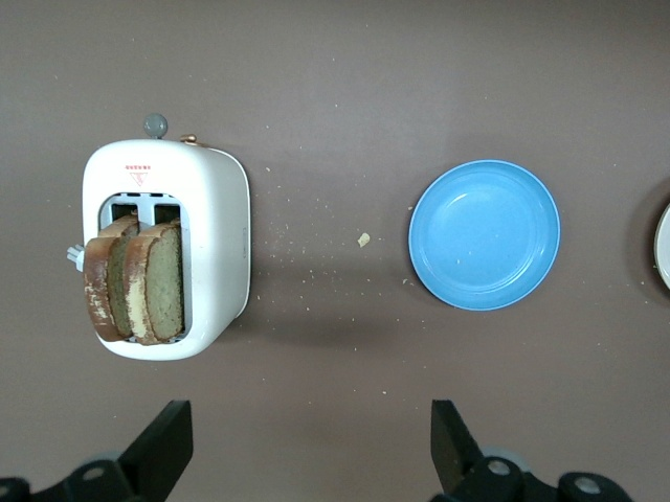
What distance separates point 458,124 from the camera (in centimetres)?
52.8

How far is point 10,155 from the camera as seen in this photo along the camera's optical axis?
0.534 metres

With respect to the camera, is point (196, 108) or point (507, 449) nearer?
point (196, 108)

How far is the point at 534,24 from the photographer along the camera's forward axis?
50.8 centimetres

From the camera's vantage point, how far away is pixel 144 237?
34.5cm

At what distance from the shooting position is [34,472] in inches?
24.08

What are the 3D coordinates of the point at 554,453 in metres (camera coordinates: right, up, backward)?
(0.324, -0.298, -0.604)

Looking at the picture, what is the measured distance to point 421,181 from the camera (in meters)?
0.540

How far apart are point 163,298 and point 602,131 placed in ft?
1.865

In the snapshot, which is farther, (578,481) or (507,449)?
(507,449)

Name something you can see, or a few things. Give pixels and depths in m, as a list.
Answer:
- blue plate (484,234): 0.544 m
- white toaster (219,210): 0.406 m

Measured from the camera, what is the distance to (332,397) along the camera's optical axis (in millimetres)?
591

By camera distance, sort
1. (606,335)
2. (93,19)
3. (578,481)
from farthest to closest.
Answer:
(606,335), (93,19), (578,481)

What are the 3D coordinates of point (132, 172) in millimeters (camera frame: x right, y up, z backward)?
(-193, 78, -377)

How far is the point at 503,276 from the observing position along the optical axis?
1.811ft

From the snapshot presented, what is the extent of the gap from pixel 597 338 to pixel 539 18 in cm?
43.9

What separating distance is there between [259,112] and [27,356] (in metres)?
0.482

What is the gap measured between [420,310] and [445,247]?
95 millimetres
